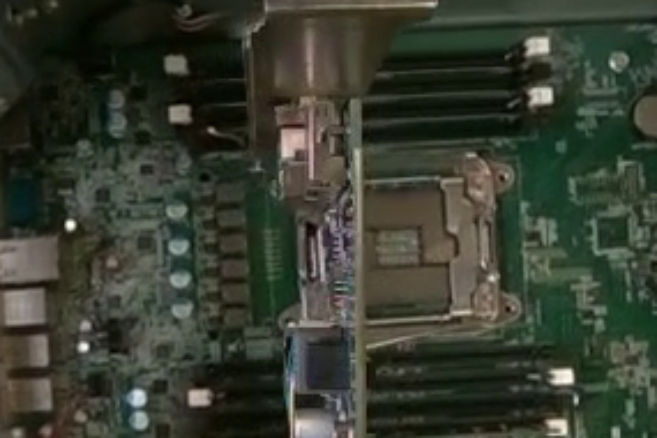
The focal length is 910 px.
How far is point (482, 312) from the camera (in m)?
0.377
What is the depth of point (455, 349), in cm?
38.1
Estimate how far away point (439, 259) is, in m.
0.380
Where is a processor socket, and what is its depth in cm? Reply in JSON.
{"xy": [427, 268], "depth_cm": 38.0}
